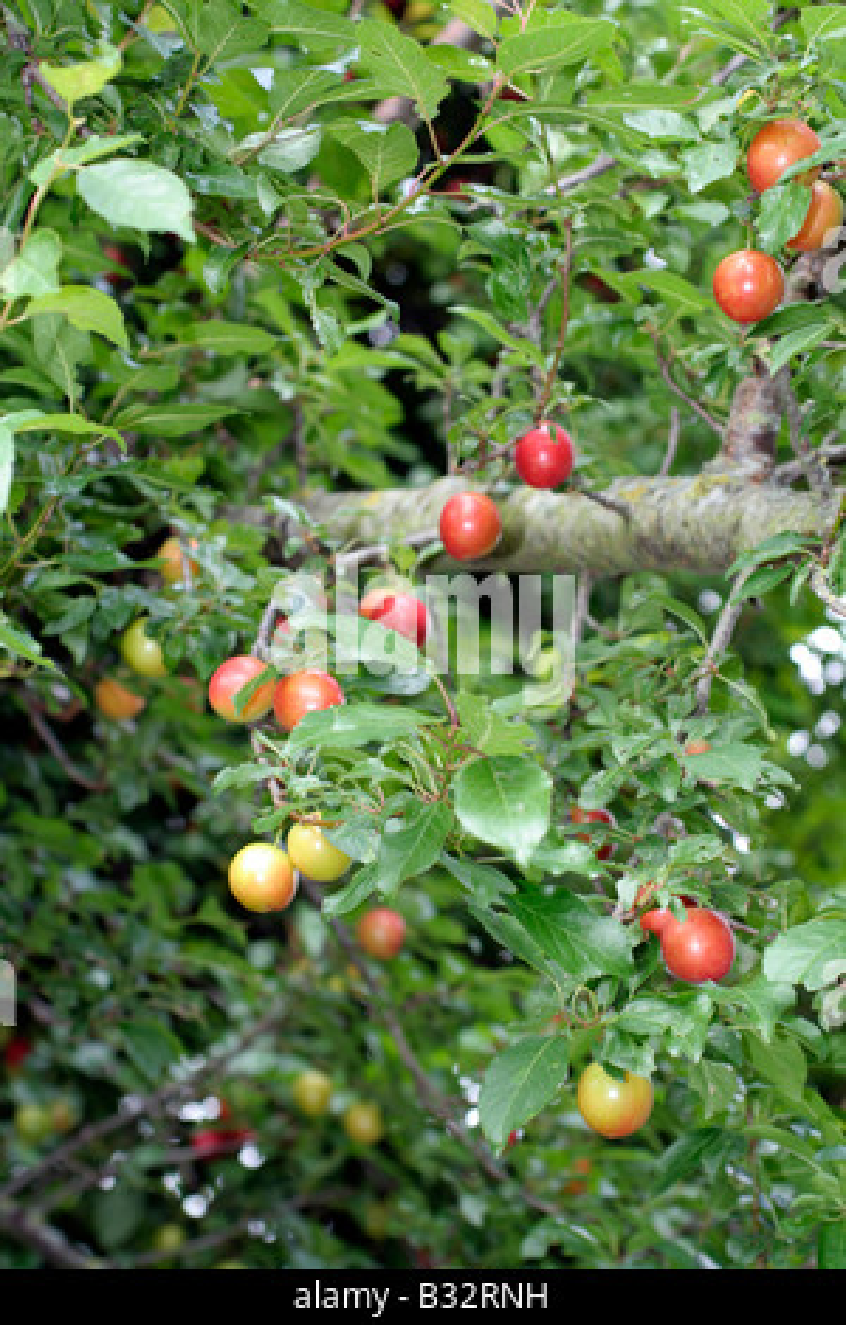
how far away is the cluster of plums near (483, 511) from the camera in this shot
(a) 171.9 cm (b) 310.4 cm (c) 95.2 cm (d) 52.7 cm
c
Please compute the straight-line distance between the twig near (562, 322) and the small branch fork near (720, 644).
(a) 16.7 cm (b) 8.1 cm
a
